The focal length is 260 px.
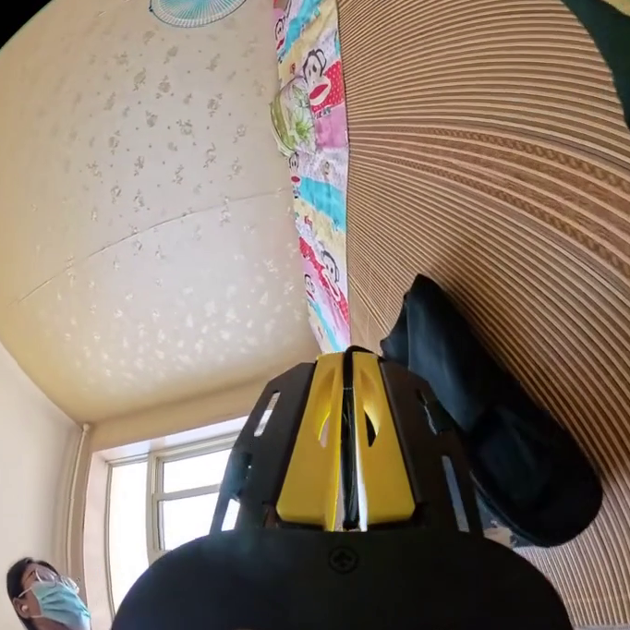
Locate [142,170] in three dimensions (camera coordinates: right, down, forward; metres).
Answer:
(-0.820, -0.715, 1.006)

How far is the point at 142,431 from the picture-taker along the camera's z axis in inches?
70.80

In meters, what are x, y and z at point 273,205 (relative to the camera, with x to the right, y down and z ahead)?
(-0.215, -0.562, 1.282)

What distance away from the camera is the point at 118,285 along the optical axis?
1298 mm

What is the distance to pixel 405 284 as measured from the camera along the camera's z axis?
424 mm

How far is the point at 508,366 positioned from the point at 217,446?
227.7 cm

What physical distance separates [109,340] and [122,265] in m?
0.599

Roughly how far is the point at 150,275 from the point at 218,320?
51.4 centimetres

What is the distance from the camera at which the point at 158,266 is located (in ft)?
4.308

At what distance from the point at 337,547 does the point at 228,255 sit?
149.1cm

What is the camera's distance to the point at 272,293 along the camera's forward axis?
1618 millimetres

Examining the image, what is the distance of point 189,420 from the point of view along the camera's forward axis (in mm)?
1847

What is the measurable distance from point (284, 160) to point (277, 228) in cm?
35.8

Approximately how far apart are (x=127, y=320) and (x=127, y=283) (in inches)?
10.60

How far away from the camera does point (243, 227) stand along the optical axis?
1320 millimetres

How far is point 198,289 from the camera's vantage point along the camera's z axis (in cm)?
147.1

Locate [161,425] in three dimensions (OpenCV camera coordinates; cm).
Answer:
(-131.9, 85.7, 183.3)

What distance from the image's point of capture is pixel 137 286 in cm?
133.8
